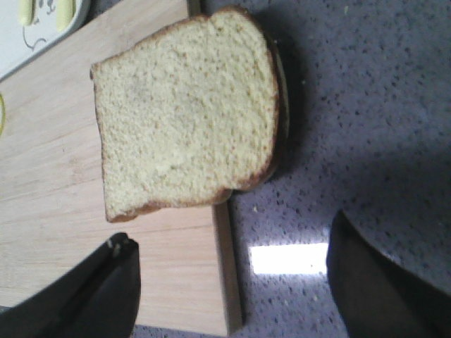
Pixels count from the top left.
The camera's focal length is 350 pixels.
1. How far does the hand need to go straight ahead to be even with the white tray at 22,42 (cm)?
31.2
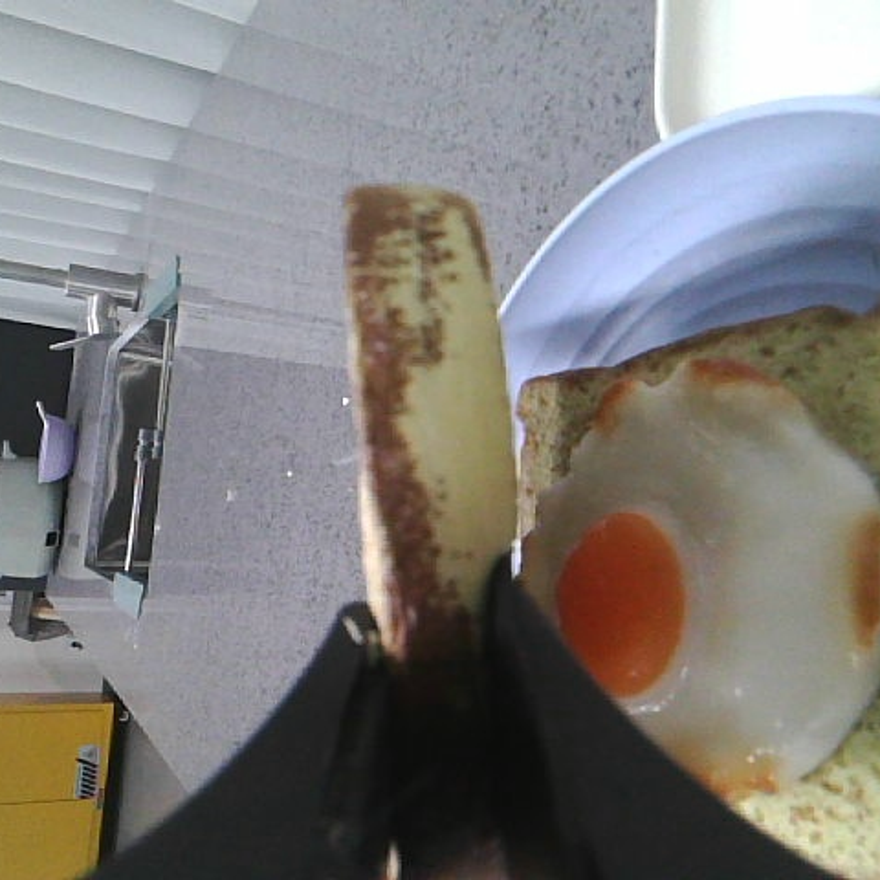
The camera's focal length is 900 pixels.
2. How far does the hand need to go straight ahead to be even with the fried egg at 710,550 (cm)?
5.6
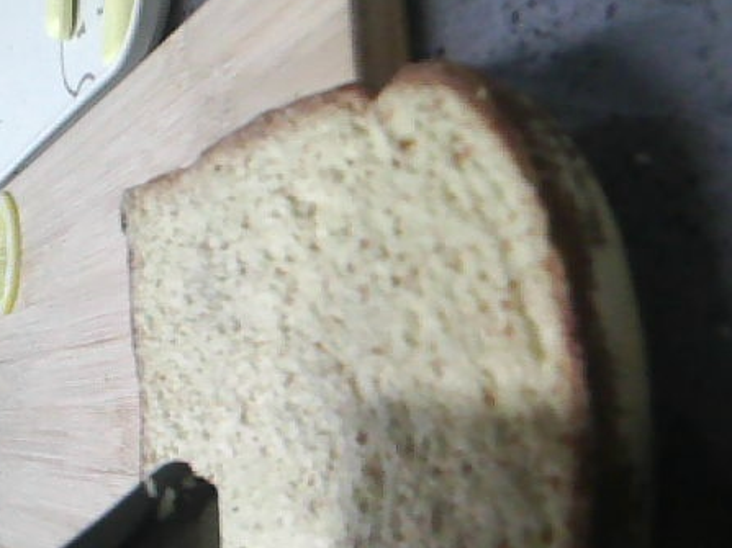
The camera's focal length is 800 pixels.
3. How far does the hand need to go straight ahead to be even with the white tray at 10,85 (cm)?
34.9
